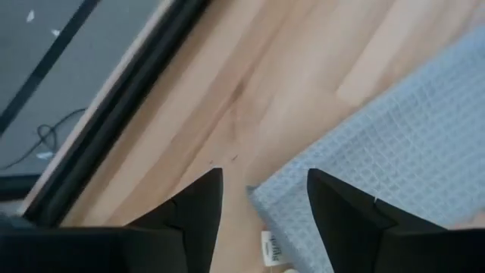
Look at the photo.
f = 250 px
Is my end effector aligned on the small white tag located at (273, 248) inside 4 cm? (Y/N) N
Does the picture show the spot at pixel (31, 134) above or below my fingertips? In the picture, the spot at pixel (31, 134) is above the fingertips.
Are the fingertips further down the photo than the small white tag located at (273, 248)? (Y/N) N.
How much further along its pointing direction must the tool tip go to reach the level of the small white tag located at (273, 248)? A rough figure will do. 2 in ahead.
